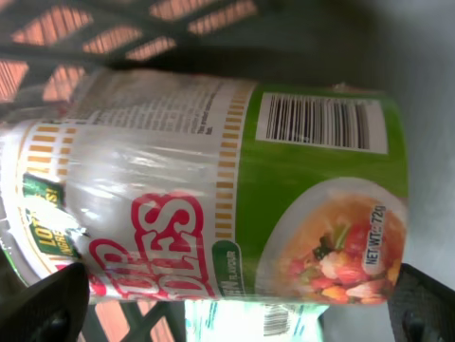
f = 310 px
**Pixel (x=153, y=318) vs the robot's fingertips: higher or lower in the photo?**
Lower.

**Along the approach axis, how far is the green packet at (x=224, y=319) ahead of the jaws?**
Approx. 0.03 meters.

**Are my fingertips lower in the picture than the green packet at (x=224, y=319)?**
No.

